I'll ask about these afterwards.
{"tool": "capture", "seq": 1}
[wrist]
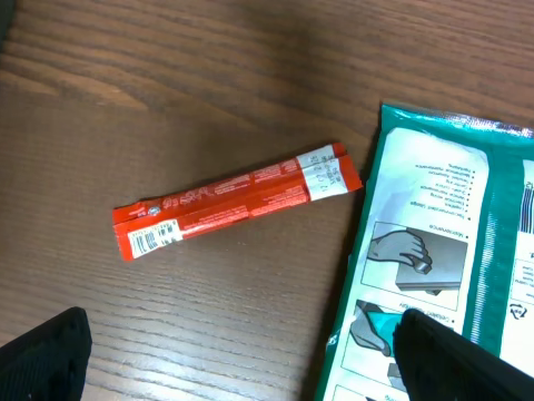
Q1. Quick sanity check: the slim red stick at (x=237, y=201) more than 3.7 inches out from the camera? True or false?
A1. True

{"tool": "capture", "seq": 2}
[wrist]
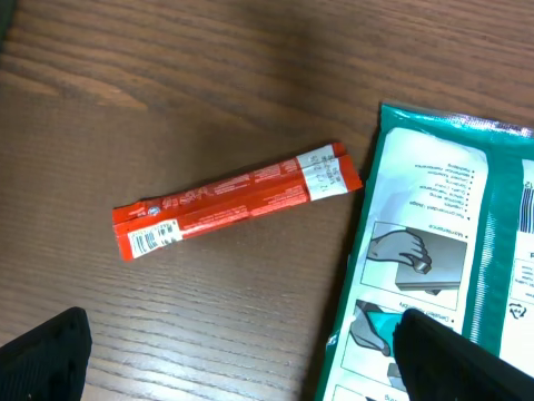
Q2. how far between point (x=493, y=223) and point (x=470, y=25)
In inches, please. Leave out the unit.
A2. 5.7

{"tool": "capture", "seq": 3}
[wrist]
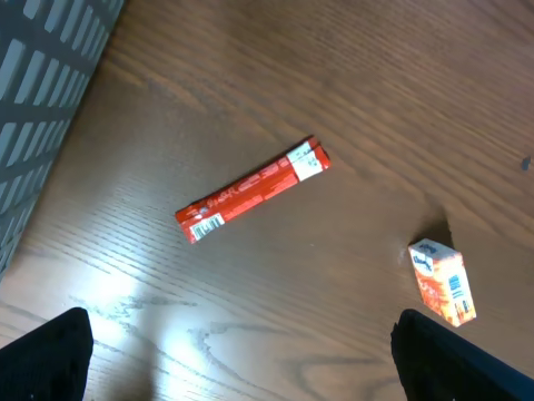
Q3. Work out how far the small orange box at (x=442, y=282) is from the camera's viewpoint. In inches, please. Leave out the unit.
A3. 14.1

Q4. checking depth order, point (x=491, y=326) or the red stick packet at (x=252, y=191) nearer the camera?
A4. red stick packet at (x=252, y=191)

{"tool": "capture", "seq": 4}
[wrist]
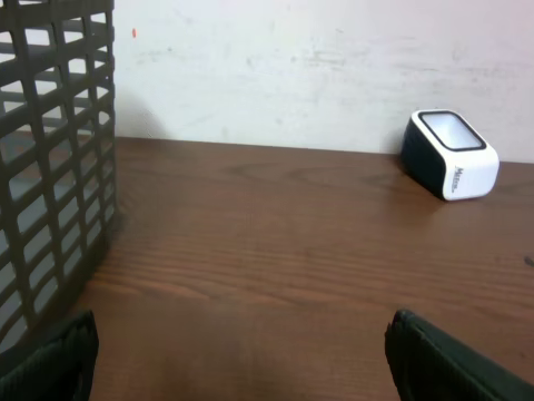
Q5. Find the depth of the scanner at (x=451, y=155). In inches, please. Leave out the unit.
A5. 18.8

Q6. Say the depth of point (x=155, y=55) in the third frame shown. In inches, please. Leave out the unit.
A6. 12.6

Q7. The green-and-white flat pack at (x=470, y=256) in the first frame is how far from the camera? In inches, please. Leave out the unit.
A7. 8.2

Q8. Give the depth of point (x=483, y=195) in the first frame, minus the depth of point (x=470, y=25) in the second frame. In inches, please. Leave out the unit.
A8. -1.9

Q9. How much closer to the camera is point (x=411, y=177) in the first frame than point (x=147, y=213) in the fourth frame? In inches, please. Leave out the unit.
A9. 7.8

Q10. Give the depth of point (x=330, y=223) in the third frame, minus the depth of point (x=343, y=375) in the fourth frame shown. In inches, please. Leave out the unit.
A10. 4.4

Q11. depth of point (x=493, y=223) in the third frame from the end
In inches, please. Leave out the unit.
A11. 8.5

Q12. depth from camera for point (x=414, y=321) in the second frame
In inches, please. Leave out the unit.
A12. 3.5

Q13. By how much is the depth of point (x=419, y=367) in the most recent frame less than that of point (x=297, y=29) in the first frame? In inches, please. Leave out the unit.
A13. 6.7

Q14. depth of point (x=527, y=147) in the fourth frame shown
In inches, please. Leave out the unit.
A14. 25.1

